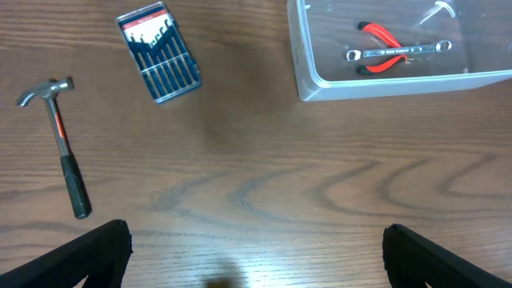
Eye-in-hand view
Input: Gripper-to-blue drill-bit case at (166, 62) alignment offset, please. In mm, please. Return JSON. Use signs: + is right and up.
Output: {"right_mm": -125, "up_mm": 17}
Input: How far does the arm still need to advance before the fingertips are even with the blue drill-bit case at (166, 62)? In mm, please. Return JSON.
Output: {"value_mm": 294}
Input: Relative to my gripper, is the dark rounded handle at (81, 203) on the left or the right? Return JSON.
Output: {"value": "left"}
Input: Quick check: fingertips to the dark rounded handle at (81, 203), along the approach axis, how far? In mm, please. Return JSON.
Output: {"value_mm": 183}
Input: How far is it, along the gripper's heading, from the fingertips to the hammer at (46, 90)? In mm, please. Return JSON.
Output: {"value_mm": 261}
